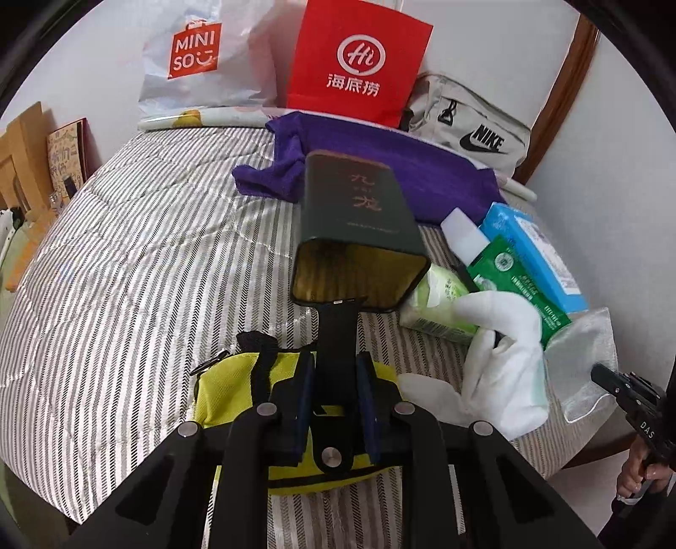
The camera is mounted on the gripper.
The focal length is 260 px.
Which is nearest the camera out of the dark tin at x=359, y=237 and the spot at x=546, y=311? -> the dark tin at x=359, y=237
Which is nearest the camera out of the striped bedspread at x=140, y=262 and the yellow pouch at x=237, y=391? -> the yellow pouch
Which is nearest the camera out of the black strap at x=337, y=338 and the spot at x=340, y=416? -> the spot at x=340, y=416
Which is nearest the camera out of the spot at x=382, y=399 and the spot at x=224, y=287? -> the spot at x=382, y=399
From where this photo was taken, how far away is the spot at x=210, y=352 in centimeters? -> about 14 cm
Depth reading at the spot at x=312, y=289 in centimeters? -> about 17 cm
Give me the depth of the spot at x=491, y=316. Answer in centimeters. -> about 14 cm
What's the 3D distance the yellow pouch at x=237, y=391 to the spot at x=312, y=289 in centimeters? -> about 8 cm
